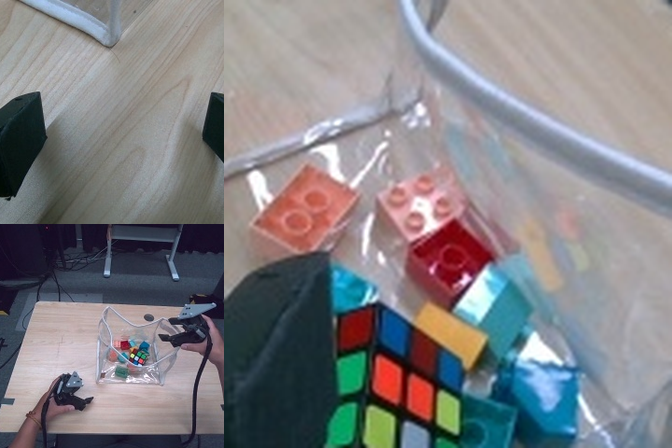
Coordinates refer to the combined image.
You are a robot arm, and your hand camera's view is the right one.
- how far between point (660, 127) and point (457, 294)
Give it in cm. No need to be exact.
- They're about 19 centimeters apart.
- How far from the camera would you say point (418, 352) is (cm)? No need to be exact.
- 26 centimeters.
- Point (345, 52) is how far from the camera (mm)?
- Approximately 424 millimeters.
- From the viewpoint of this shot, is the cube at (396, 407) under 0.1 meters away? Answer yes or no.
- no
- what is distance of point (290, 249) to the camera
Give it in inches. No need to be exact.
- That's 13 inches.
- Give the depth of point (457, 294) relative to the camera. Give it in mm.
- Looks like 323 millimeters.
